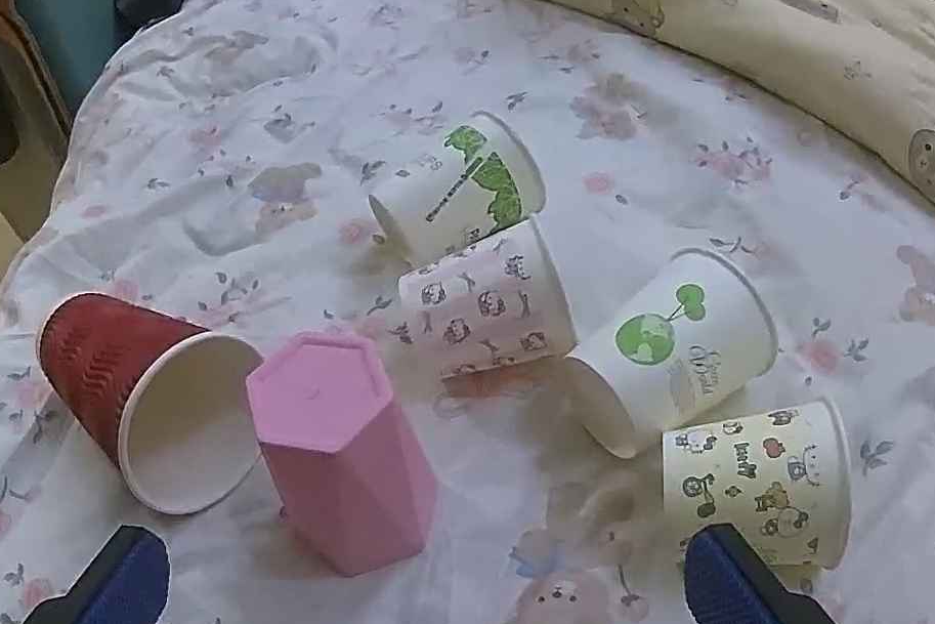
Q1. Which is horizontally closer to the right edge of the image, the pink hexagonal cup at 345,458 or the red ribbed paper cup at 163,426?
A1. the pink hexagonal cup

Q2. Held up as a printed transparency and seen from its printed side, which side of the cartoon-print cup at 692,338 would the pink hexagonal cup at 345,458 be on, left or right?
A2. left

Q3. If a card slides sideways across the lens and the cartoon-print cup at 692,338 is still visible after the red ribbed paper cup at 163,426 is hidden, which side did the card come from, left or right?
A3. left

Q4. Once the picture is rotated 180 degrees, which would have the smaller top-origin y pixel value, the cartoon-print cup at 692,338 or the pink hexagonal cup at 345,458?
A4. the pink hexagonal cup

